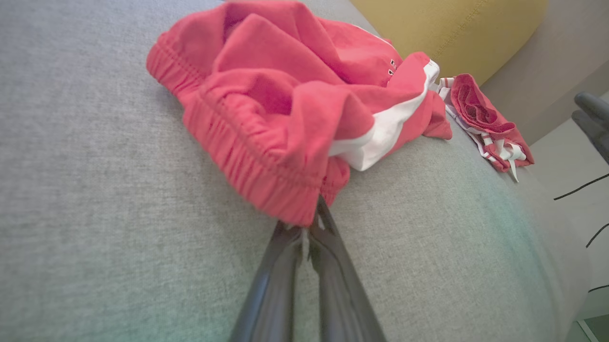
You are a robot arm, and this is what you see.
(1) How far back from the lens is the gathered waistband, in mm? Tell me briefly.
Solution: The gathered waistband sits about 78 mm away.
(2) How far apart, point to point, are pixel (x=530, y=46) and pixel (x=297, y=235), in mm? Tell me briefly.
Solution: Around 972 mm, point to point.
